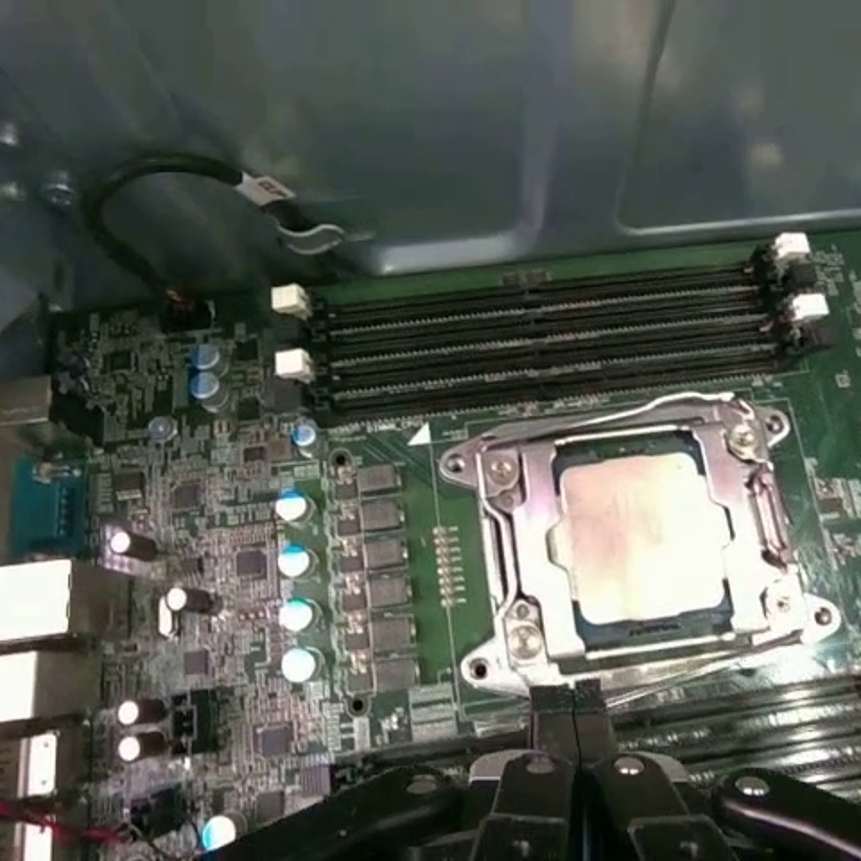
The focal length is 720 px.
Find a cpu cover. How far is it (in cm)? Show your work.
Pixel: (517, 537)
Opposite edges: (486, 570), (787, 517)
Size in the image = sqrt((787 - 486)^2 + (570 - 517)^2) = 306 px
Real size: about 8.4 cm
Depth = focal length * real size / size in the image = 720 * 8.4 / 306 = 19.8 cm
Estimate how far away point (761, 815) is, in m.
0.10
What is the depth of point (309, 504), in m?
0.19
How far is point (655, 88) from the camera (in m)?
0.16
